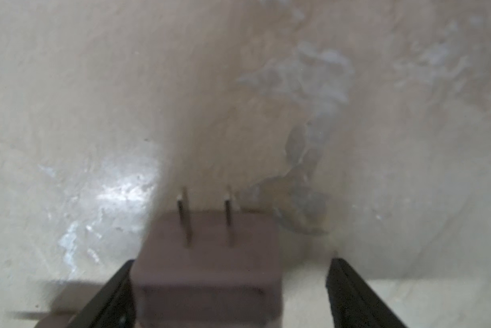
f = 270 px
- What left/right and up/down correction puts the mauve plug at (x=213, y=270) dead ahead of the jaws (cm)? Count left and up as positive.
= [+1, +2]
